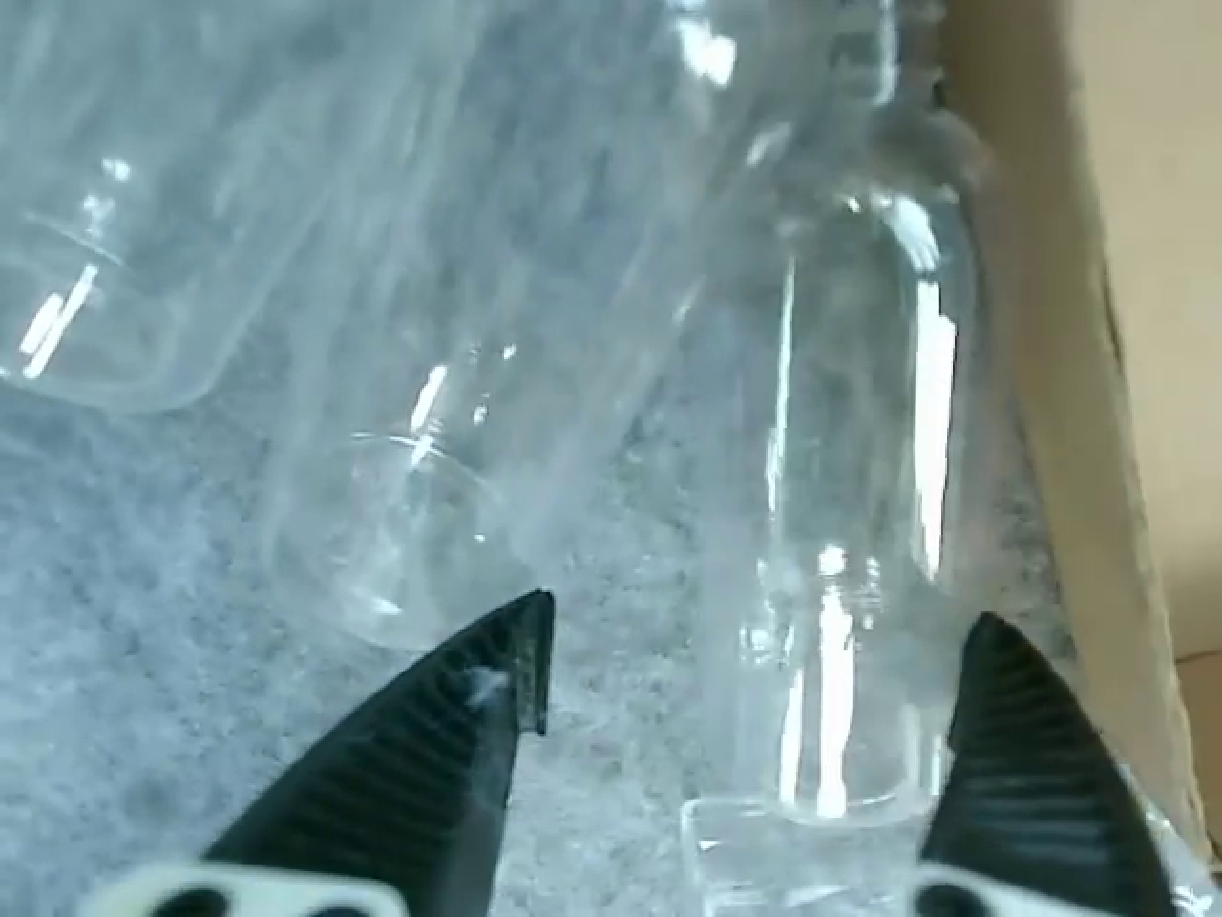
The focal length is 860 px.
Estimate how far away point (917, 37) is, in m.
0.12
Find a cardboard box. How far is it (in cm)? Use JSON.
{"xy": [1093, 94], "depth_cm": 11.8}
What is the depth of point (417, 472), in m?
0.14
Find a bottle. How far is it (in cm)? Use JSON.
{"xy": [842, 247], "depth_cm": 12.8}
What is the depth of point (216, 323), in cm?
13.2
